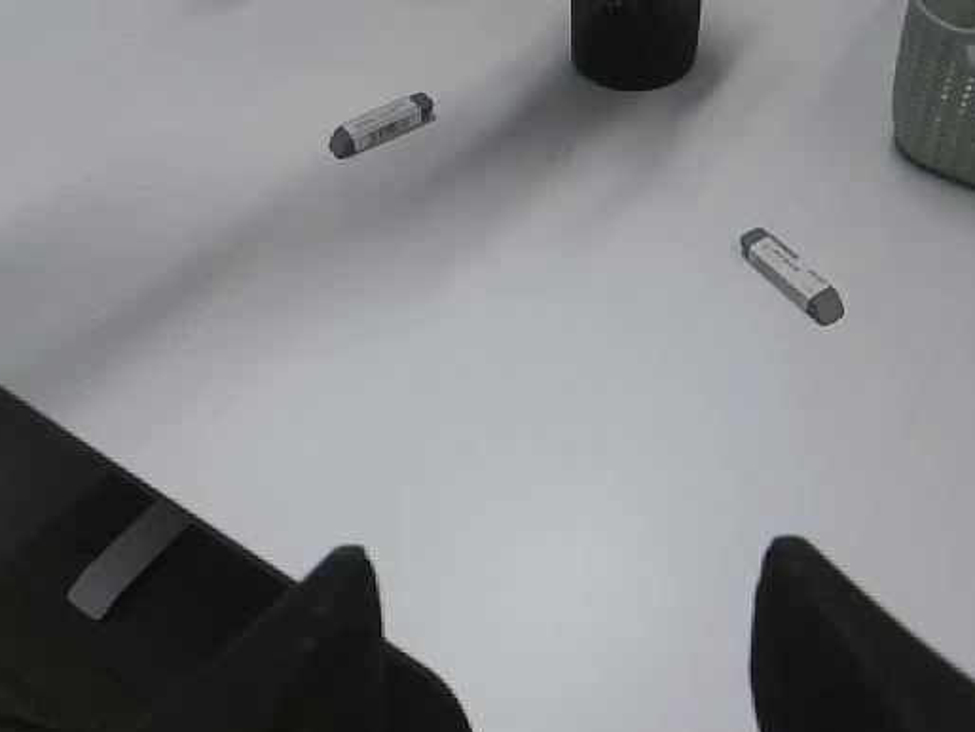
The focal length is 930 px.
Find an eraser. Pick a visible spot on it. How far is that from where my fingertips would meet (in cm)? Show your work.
Where the fingertips would meet: at (571, 615), depth ≈ 12.1 cm
Eraser: at (772, 256), depth ≈ 46.8 cm
Ahead = object depth - fingertip depth = 46.8 - 12.1 = 34.7 cm
Right of the fingertips ≈ 9.8 cm
Down from the fingertips ≈ -10.7 cm
Total distance = sqrt(ahead^2 + right^2 + down^2) = sqrt(34.7^2 + 9.8^2 + (-10.7)^2) = 37.6 cm
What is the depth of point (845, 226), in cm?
49.3
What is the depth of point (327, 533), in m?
0.393
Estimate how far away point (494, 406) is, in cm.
42.9
